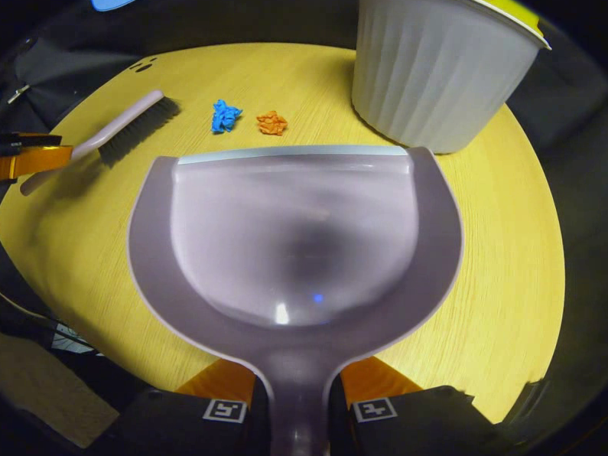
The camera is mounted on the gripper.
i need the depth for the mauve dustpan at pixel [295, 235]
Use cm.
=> 17.0
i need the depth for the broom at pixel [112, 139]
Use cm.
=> 24.5
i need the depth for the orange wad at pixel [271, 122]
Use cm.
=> 27.2
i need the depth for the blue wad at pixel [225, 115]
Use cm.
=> 27.1
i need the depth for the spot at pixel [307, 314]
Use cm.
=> 15.1
